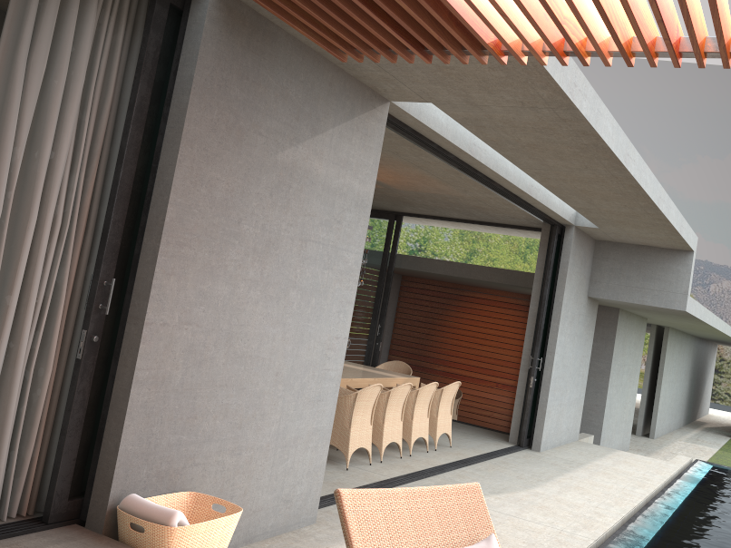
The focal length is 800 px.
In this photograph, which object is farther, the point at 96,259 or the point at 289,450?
the point at 289,450

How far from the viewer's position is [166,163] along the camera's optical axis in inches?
170

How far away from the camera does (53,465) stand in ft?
13.8

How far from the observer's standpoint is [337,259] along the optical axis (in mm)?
5879

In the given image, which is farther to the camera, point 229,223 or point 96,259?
point 229,223

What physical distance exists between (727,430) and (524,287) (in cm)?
1880

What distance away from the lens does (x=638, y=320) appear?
1714 centimetres

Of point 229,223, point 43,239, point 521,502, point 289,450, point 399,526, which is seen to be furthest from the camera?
point 521,502

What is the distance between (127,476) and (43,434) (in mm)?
486

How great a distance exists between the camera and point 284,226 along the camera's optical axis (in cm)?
523

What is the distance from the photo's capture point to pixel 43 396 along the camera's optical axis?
4195mm

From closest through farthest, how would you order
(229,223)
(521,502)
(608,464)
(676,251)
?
1. (229,223)
2. (521,502)
3. (608,464)
4. (676,251)

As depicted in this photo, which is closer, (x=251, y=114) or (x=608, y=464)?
(x=251, y=114)

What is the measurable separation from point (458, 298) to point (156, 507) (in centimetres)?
1329

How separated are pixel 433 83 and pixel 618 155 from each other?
2117 mm

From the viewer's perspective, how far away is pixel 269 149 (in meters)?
4.97

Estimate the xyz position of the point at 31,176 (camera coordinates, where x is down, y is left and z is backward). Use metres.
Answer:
(-0.49, 1.66, -4.00)

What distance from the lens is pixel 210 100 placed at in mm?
4440

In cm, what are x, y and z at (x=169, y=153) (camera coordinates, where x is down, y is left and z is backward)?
(-65, 106, -432)

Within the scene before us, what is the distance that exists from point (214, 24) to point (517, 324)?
1289 cm

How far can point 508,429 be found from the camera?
53.4 ft

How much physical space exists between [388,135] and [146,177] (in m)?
3.53

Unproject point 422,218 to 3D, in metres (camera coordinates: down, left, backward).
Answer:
(-0.99, -1.00, -14.09)
